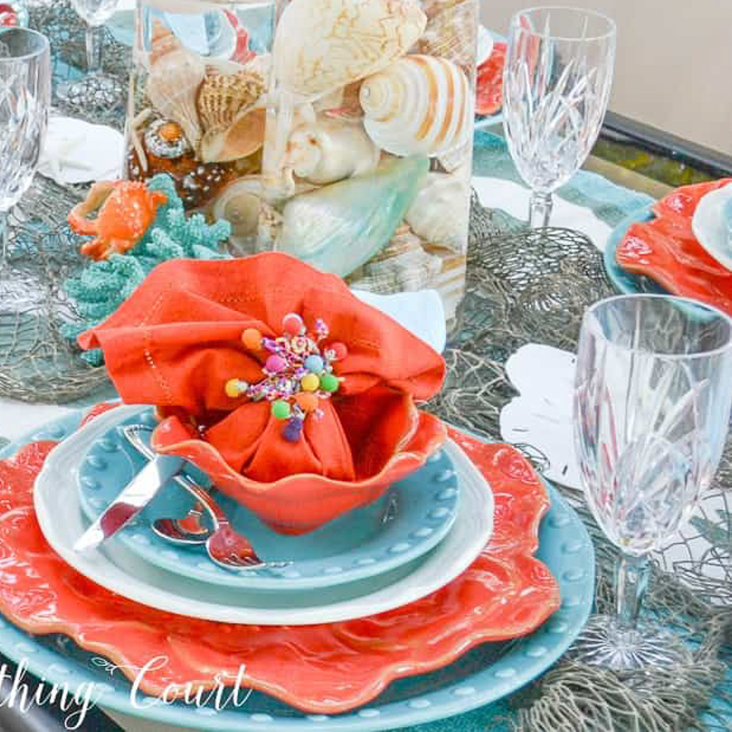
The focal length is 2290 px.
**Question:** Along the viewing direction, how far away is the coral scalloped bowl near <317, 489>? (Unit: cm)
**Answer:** ~127.6 centimeters.

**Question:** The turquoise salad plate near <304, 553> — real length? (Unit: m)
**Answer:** ~0.212 meters.

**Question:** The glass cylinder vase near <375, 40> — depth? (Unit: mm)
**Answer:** ~1501 millimeters.

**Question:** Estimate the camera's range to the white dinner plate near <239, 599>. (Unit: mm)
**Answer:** ~1285 millimeters.

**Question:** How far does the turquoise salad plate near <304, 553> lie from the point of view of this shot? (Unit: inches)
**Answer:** ~52.1 inches.

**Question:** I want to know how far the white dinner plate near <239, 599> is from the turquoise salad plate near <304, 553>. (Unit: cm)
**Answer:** ~5.7 centimeters.

